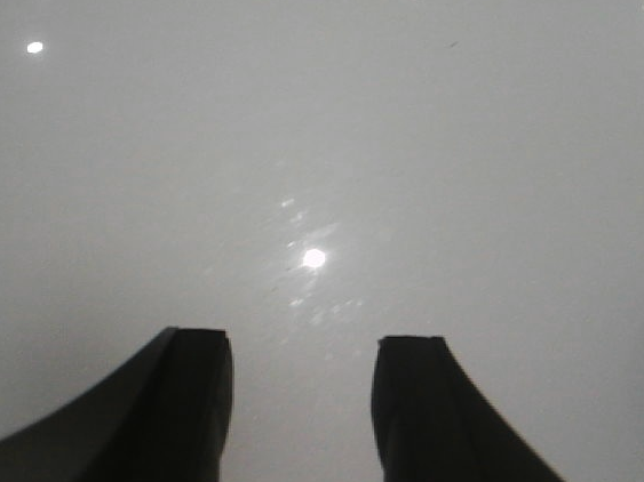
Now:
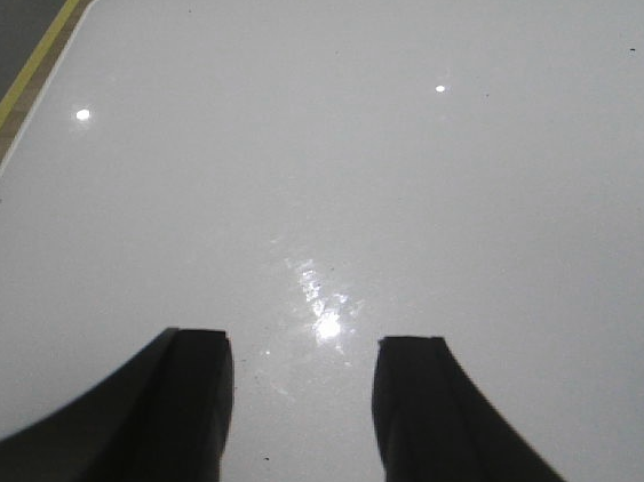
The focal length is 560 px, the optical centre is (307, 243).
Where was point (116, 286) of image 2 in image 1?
[25, 311]
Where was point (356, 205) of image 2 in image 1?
[296, 191]
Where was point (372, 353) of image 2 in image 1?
[318, 376]
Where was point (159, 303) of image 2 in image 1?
[76, 329]
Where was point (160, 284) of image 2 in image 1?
[76, 306]
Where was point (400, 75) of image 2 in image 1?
[343, 21]
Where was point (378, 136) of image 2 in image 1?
[319, 102]
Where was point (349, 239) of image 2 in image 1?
[290, 235]
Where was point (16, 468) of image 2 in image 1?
on the gripper
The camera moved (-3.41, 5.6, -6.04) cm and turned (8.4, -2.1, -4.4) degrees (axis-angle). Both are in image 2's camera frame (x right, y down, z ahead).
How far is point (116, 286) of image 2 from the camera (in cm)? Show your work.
In image 1: (25, 311)
Lens distortion: small
Without the rotation = (25, 311) rotated by (-8.4, 2.1, 4.4) degrees = (36, 373)
Shift in y = 373 - 286 = 87 px
Pixels from centre = 373 - 243 = 130 px
Depth = (focal length * move down - pixels from centre * move ahead) / shift = (560 * 5.6 - 130 * (-6.04)) / 87 = (3136 - (-785.2)) / 87 = 3921.2 / 87 = 45.1 cm
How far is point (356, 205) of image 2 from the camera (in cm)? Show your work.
In image 1: (296, 191)
Lens distortion: small
Without the rotation = (296, 191) rotated by (-8.4, 2.1, 4.4) degrees = (317, 273)
Shift in y = 273 - 205 = 68 px
Pixels from centre = 273 - 243 = 30 px
Depth = (focal length * move down - pixels from centre * move ahead) / shift = (560 * 5.6 - 30 * (-6.04)) / 68 = (3136 - (-181.2)) / 68 = 3317.2 / 68 = 48.8 cm
